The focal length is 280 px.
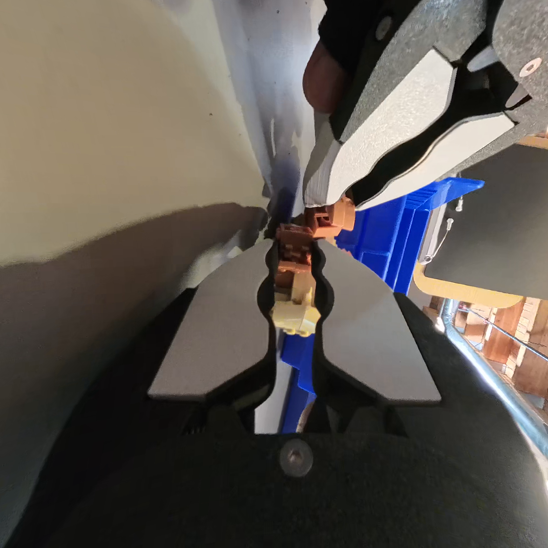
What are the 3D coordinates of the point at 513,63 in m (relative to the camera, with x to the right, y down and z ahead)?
(0.076, -0.067, 0.080)

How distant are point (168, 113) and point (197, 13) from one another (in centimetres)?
3.2

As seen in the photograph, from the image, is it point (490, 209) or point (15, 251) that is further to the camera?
point (490, 209)

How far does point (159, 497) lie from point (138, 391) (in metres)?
0.03

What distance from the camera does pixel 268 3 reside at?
11.5 cm

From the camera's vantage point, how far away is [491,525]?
0.04 meters

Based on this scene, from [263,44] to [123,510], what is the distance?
0.16 meters

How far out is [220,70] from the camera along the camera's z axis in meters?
0.10

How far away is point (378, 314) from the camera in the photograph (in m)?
0.09

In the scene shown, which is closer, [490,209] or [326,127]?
[326,127]

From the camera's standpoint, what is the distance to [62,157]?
0.07 metres

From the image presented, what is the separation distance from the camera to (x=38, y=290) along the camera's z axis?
0.225 feet

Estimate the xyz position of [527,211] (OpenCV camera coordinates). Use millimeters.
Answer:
(510, -126, 519)

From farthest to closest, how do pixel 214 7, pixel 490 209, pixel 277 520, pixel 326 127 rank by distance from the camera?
1. pixel 490 209
2. pixel 326 127
3. pixel 214 7
4. pixel 277 520

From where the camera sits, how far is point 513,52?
0.08 meters

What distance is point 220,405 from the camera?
0.221 feet

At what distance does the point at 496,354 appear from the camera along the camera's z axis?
4.74 metres

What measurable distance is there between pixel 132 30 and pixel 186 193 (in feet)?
0.15

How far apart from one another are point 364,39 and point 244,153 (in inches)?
2.50

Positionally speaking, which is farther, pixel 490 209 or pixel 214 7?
pixel 490 209

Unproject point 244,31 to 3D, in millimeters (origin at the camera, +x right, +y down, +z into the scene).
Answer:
(-11, -94, 107)

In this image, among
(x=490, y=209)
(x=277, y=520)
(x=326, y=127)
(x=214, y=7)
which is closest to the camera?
(x=277, y=520)

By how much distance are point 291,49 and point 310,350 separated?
21.9cm
